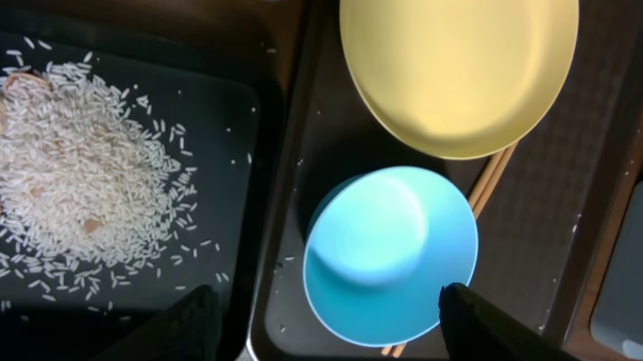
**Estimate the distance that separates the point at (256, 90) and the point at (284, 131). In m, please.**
Around 0.031 metres.

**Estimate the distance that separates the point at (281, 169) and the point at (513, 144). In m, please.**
Around 0.189 metres.

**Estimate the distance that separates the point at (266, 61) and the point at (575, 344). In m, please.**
Around 0.400 metres.

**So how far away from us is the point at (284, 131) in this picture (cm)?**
Around 21.8 centimetres.

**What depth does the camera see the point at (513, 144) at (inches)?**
Around 10.8 inches.

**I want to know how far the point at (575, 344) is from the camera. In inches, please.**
Around 13.5 inches.

